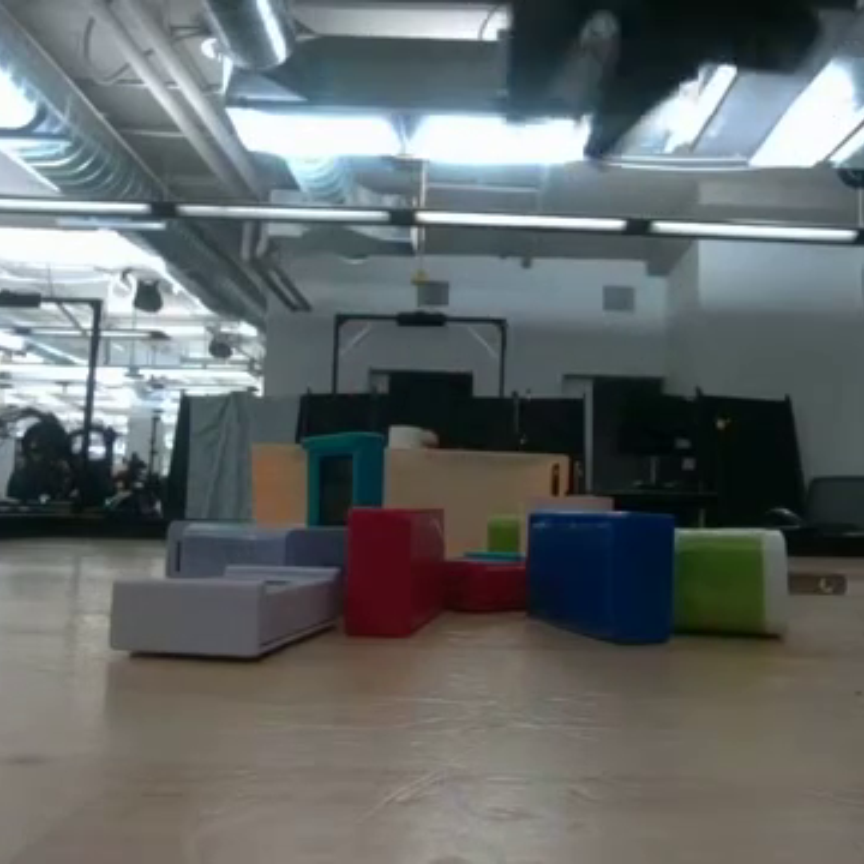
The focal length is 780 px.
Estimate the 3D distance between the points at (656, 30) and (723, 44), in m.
0.03
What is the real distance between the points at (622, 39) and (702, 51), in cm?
3.5
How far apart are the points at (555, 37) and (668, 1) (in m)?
0.07
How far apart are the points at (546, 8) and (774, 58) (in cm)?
12.8
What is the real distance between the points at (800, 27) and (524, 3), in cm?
12.0
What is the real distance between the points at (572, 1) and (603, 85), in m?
0.06
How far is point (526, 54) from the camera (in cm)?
26.4
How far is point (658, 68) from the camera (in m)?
0.29
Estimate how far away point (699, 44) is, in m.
0.28
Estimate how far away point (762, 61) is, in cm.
33.4
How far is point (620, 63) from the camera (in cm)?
30.5
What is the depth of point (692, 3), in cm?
29.0
